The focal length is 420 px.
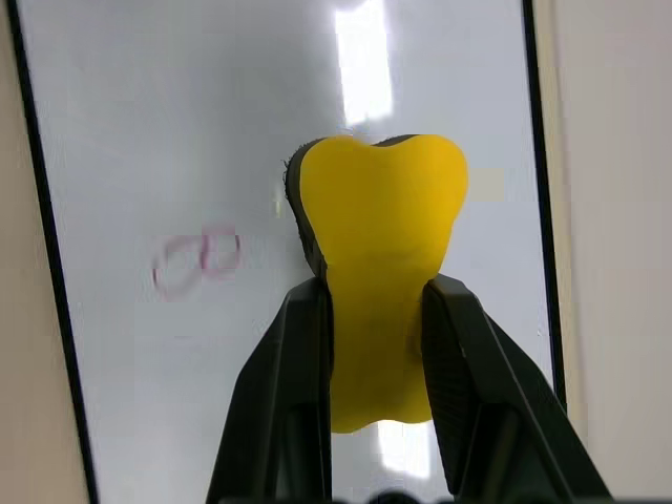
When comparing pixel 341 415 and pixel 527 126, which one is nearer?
pixel 341 415

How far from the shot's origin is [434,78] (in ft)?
0.531

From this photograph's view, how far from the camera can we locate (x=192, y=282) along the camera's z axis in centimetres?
17.0

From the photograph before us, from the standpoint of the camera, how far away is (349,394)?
91mm

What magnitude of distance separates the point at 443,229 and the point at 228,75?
11.5 cm

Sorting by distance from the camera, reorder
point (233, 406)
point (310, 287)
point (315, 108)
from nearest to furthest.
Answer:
point (233, 406), point (310, 287), point (315, 108)

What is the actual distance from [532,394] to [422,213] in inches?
1.55

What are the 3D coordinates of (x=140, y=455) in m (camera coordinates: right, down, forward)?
(-0.082, 0.087, 0.176)

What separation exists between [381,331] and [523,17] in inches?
5.74

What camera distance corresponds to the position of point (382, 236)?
8.5cm

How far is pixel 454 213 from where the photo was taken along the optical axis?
0.090 meters

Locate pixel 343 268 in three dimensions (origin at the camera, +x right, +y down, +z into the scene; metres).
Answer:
(0.003, 0.003, 0.085)

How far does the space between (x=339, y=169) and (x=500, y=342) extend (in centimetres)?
4.4

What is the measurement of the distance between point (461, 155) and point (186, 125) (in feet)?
0.378

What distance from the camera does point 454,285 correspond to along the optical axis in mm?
86

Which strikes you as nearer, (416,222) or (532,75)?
(416,222)

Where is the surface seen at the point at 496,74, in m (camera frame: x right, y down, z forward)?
(0.066, -0.071, 0.163)

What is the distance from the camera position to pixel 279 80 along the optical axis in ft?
0.525

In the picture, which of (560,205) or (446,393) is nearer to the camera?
(446,393)

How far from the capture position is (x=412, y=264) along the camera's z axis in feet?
0.284

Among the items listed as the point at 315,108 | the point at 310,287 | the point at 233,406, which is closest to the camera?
the point at 233,406

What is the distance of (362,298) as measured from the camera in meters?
0.086

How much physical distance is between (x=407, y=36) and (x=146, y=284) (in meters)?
0.144
